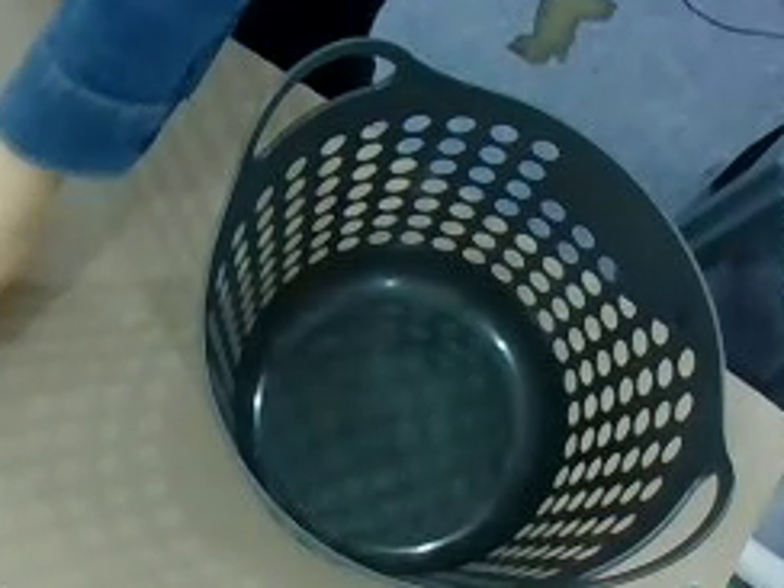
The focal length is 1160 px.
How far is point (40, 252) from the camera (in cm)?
72.2
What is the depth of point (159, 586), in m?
0.672
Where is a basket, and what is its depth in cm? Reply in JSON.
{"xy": [464, 355], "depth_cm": 72.8}
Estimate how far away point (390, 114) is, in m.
0.558
